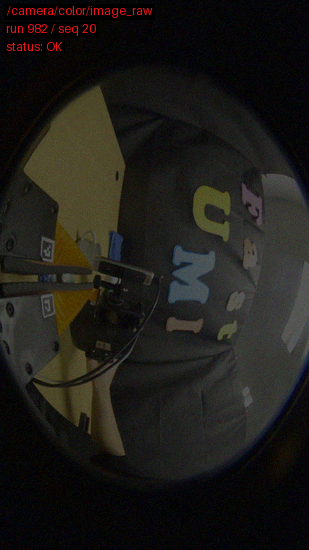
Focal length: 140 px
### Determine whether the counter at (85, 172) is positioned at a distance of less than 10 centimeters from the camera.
No.

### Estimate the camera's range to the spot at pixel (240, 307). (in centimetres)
Approximately 101.1 centimeters.

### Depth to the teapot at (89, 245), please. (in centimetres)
Approximately 32.4 centimeters.

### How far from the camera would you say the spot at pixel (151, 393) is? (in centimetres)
Approximately 69.4 centimeters.

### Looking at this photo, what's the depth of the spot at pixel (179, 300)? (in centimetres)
Approximately 91.8 centimeters.

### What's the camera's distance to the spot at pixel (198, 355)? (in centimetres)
Approximately 101.4 centimeters.

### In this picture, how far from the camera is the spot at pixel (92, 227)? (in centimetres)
Approximately 42.8 centimeters.

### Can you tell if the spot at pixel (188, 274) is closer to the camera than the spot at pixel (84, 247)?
No.

